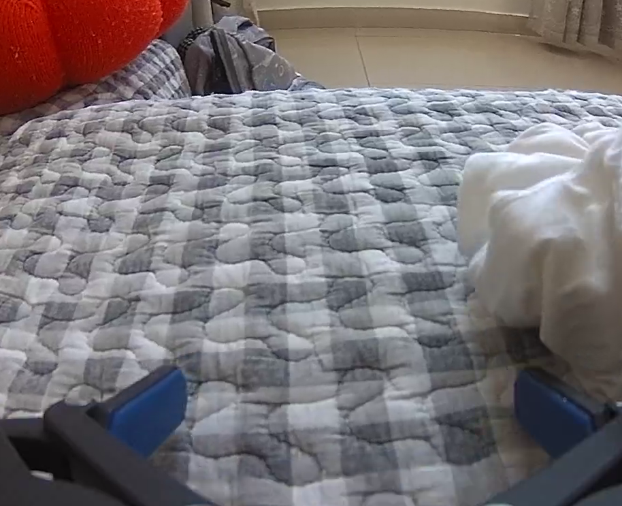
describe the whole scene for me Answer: The gripper's open jaws, with blue pads, are over a grey and white checked quilted surface. A crumpled white cloth lies on the right, and a puffy red-orange knitted item is at the upper left. Behind the quilt there's a grey bag-like item, a pale tiled floor and part of a curtain.
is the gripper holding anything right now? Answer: No, the jaws are open and empty.
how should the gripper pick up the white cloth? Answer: Pinch a raised fold, then lift slowly.
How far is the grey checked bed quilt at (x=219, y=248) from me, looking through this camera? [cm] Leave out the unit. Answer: 21.4
